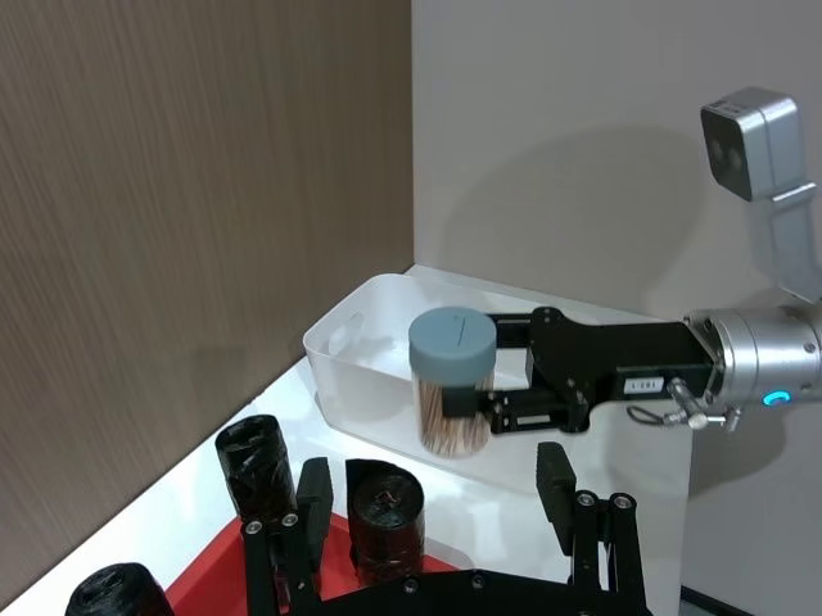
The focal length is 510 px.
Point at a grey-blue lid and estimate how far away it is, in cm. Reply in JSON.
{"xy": [452, 340], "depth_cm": 28.1}
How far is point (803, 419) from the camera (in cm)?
74.6
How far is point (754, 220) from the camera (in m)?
0.25
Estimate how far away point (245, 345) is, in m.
0.61
